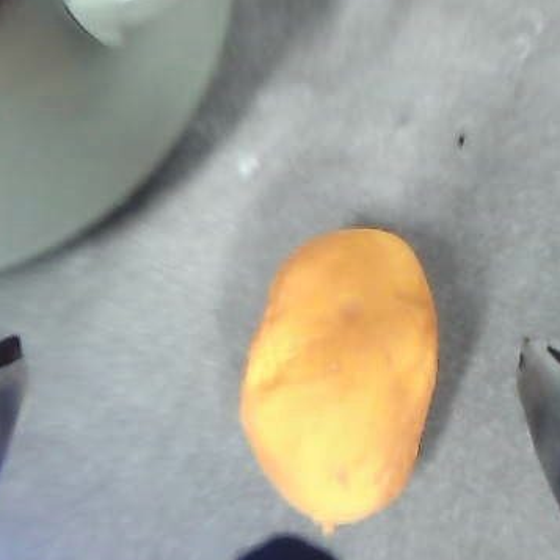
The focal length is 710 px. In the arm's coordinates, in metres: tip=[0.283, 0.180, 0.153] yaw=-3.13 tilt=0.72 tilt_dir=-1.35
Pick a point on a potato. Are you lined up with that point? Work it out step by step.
Potato: pixel (342, 374)
Spot straight below the gripper: (318, 392)
Gap right in the picture ≈ 0.007 m
Gap up in the picture ≈ 0.006 m
Picture right, in the arm's axes = (cos(yaw), sin(yaw)) = (cos(-3.13), sin(-3.13)) = (-1.000, -0.012)
Picture up, in the arm's axes = (-sin(yaw), cos(yaw)) = (0.012, -1.000)
Move = gap right × picture right + gap up × picture up = 0.007 × (-1.000, -0.012) + 0.006 × (0.012, -1.000) = (-0.007, -0.006) m
Goal = tip + move = (0.283, 0.180) + (-0.007, -0.006) = (0.276, 0.174) m
Length of the move = √((-0.007)² + (-0.006)²) = 0.009 m
Lined up (within 0.02 m)? 0.009 < 0.02, so yes
